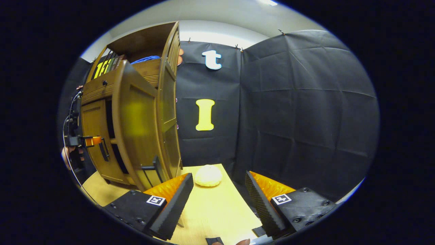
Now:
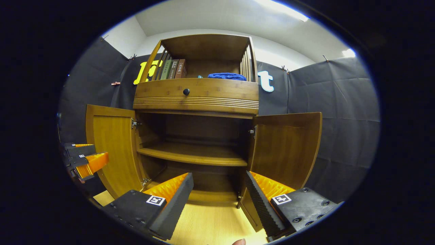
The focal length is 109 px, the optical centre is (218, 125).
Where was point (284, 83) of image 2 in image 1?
[236, 60]
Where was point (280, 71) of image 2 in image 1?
[233, 49]
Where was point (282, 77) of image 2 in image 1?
[234, 54]
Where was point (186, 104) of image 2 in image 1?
[105, 93]
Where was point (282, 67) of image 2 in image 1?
[236, 46]
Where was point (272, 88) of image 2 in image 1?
[219, 66]
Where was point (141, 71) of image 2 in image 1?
[97, 72]
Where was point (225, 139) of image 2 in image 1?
hidden
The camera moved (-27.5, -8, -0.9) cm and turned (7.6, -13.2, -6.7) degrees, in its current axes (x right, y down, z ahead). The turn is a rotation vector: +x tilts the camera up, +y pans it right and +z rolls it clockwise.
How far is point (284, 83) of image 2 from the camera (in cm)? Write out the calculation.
Same point in image 1: (236, 60)
Lens distortion: too large to triangulate
Depth by eye ≈ 107.9 cm
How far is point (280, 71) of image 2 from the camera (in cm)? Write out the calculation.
Same point in image 1: (233, 49)
Lens distortion: too large to triangulate
Depth by eye ≈ 108.5 cm
